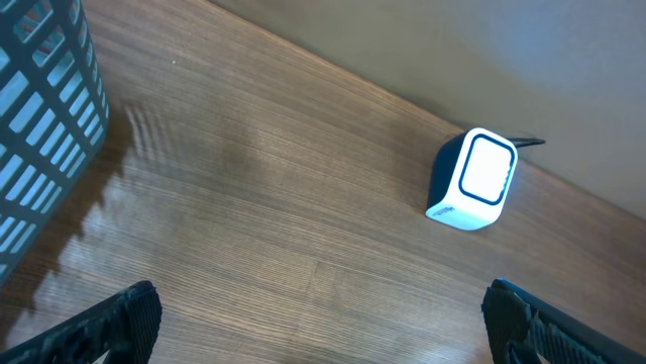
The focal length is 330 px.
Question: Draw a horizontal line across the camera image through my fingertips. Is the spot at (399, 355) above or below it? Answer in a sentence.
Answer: The spot at (399, 355) appears below the fingertips in the camera image.

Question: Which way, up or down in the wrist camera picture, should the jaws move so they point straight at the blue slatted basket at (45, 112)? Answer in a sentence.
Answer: Camera frame says up.

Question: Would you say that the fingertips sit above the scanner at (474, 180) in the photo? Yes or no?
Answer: No.

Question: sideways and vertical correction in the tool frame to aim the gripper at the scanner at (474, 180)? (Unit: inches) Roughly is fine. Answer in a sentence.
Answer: The gripper should go 8 in to the right and 4 in down.

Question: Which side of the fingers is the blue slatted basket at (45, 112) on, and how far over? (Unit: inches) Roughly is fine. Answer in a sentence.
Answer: My estimate is 7 in to the left.

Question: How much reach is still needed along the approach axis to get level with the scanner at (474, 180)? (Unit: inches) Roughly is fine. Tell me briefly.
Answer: 12 in ahead.

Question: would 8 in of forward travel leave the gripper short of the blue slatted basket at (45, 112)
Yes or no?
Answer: No

